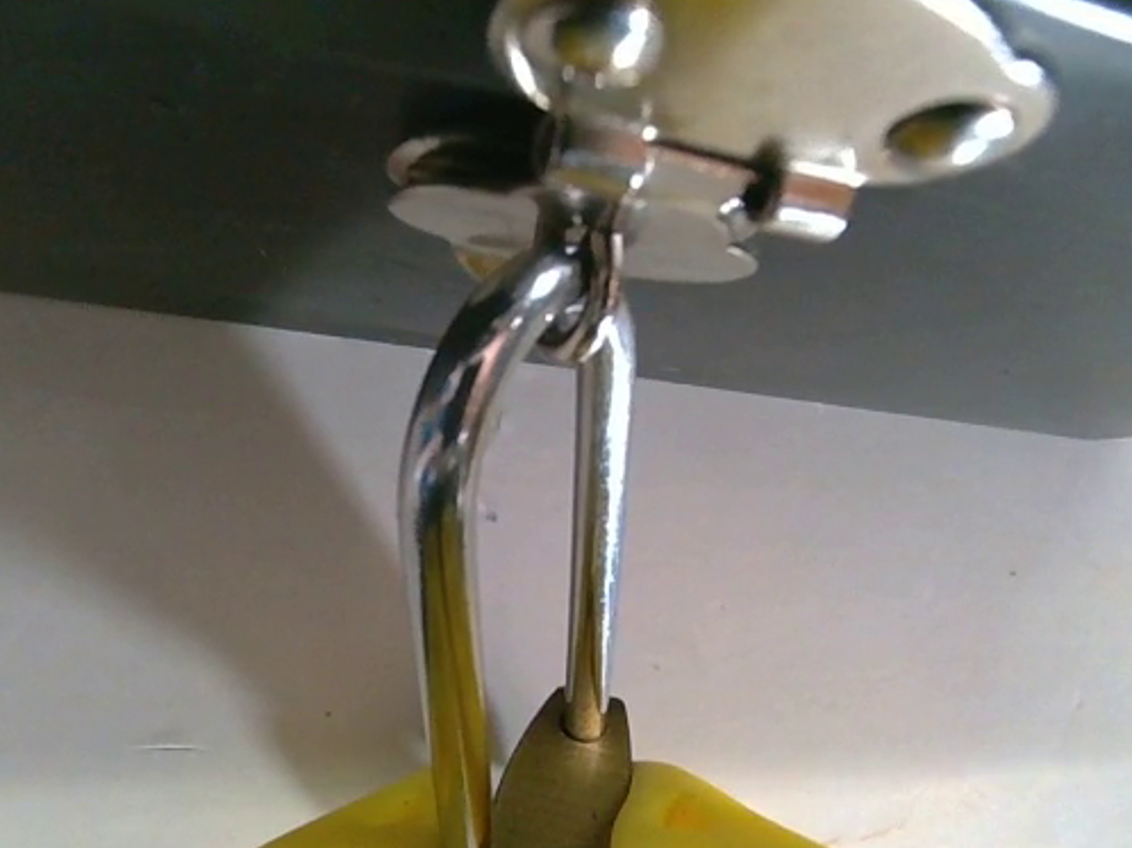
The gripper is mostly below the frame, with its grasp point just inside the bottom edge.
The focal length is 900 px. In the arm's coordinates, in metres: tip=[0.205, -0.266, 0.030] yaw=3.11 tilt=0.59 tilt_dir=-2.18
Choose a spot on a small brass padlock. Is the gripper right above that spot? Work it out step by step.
Small brass padlock: at (569, 794)
Where the gripper would land: (543, 824)
Error right in the picture ≈ -0.001 m
Error up in the picture ≈ 0.006 m
Picture right, in the arm's axes = (cos(yaw), sin(yaw)) = (cos(3.11), sin(3.11)) = (-1.000, 0.032)
Picture up, in the arm's axes = (-sin(yaw), cos(yaw)) = (-0.032, -1.000)
Move = error right * picture right + error up * picture up = -0.001 * (-1.000, 0.032) + 0.006 * (-0.032, -1.000) = (0.001, -0.006) m
Target = tip + move = (0.205, -0.266) + (0.001, -0.006) = (0.206, -0.272) m
Length of the move = sqrt(0.001^2 + (-0.006)^2) = 0.006 m
Lined up (within 0.02 m)? 0.006 < 0.02, so yes
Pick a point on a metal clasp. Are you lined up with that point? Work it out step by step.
Metal clasp: at (753, 76)
Where the gripper would land: (543, 824)
Error right in the picture ≈ -0.006 m, after correcting for the viewing angle (in raw pixels, the point is right of the landing spot)
Error up in the picture ≈ 0.055 m
Picture right, in the arm's axes = (cos(yaw), sin(yaw)) = (cos(3.11), sin(3.11)) = (-1.000, 0.032)
Picture up, in the arm's axes = (-sin(yaw), cos(yaw)) = (-0.032, -1.000)
Move = error right * picture right + error up * picture up = -0.006 * (-1.000, 0.032) + 0.055 * (-0.032, -1.000) = (0.004, -0.055) m
Target = tip + move = (0.205, -0.266) + (0.004, -0.055) = (0.209, -0.321) m
Length of the move = sqrt(0.004^2 + (-0.055)^2) = 0.055 m
Lined up (within 0.02 m)? 0.055 >= 0.02, so no
